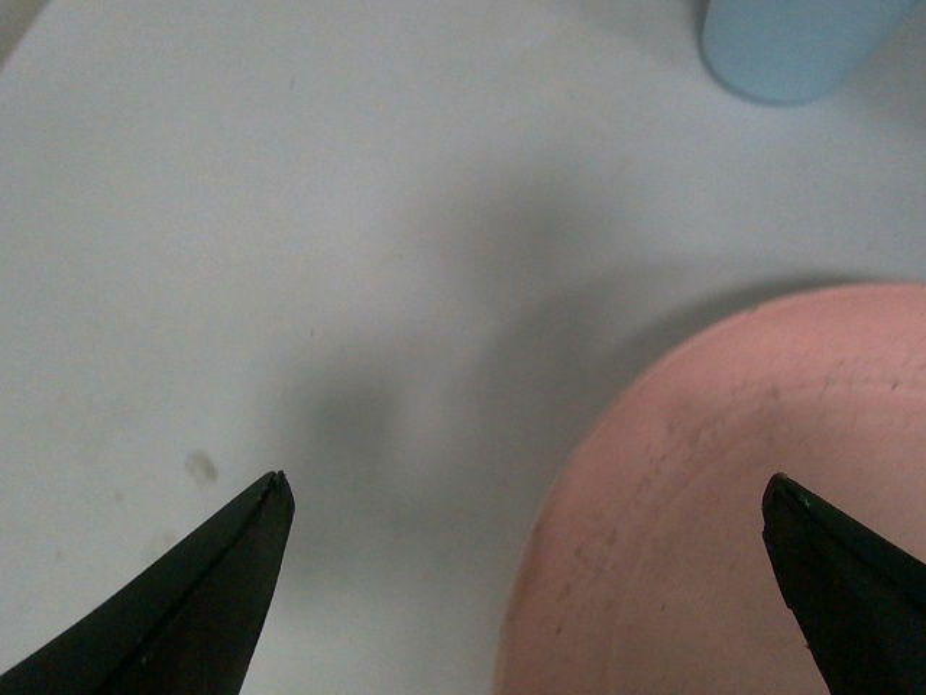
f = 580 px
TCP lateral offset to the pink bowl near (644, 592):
40 millimetres to the right
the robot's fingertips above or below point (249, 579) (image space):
above
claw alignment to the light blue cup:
98 millimetres to the right / 62 millimetres up
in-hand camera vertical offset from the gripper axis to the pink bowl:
64 millimetres down
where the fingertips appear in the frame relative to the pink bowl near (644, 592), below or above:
above
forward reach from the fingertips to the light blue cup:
141 millimetres
